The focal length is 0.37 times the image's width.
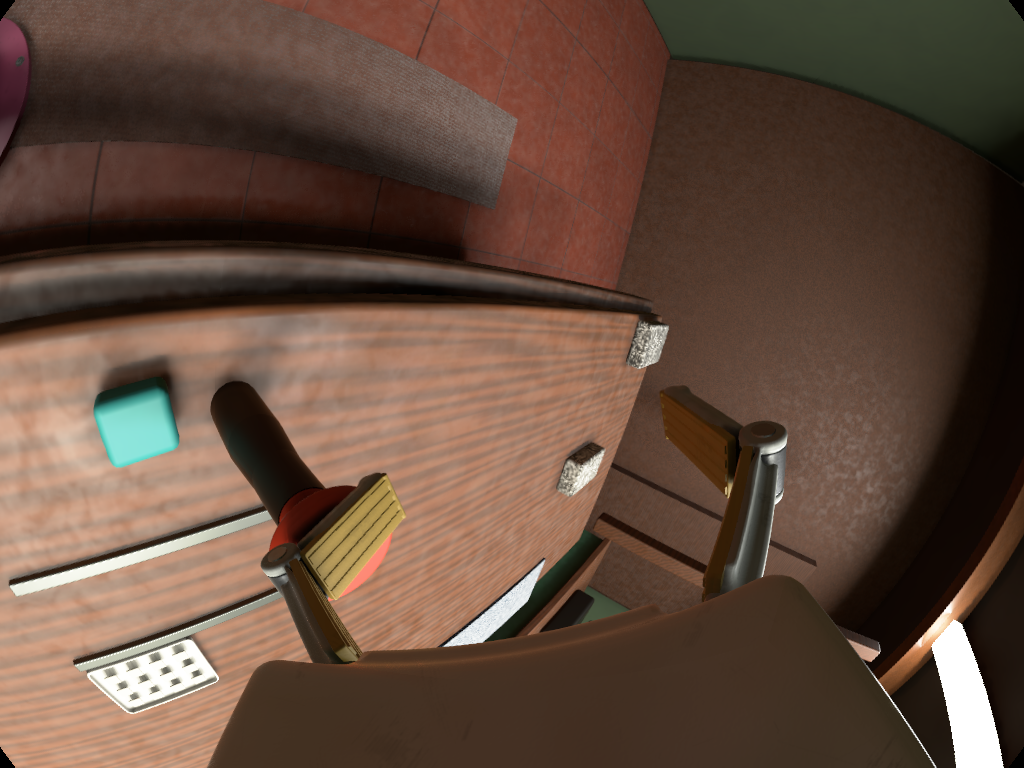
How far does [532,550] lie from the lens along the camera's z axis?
102.8cm

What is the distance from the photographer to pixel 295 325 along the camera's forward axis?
267 millimetres

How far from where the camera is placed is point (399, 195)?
46.09 inches

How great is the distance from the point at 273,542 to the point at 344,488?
0.04m

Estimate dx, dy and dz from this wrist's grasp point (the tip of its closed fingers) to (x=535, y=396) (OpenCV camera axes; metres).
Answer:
(0.039, -0.012, 0.485)

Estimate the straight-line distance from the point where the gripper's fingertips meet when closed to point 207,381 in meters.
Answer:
0.24

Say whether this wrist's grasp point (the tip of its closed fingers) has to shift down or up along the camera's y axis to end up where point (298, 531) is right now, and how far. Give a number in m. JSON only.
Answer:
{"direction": "down", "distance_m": 0.028}

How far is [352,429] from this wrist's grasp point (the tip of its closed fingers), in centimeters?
24.8

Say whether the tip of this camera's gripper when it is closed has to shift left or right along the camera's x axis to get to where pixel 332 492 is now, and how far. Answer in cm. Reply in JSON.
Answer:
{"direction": "left", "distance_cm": 8.2}

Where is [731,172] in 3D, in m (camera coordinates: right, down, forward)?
(1.716, -1.654, 2.289)

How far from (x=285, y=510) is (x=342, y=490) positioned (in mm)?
40

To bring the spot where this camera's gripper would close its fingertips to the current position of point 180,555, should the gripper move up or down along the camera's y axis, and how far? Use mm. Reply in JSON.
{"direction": "down", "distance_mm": 121}

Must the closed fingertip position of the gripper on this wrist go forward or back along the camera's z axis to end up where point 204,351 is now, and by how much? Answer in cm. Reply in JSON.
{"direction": "forward", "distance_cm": 4.0}

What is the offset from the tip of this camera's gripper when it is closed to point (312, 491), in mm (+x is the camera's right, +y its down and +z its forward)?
(-104, 22, 1)

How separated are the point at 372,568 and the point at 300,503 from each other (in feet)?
0.20

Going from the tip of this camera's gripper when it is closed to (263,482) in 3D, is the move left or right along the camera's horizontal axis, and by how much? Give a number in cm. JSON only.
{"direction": "left", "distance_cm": 13.8}

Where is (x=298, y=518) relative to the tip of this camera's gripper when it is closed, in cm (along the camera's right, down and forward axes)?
(-9.2, 2.4, -3.4)

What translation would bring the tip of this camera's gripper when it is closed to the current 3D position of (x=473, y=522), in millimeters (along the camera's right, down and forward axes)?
(-72, 217, 482)

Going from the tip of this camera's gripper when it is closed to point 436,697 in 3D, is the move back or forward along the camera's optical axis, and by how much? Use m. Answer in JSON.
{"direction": "back", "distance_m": 0.131}

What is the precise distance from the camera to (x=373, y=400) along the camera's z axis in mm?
366
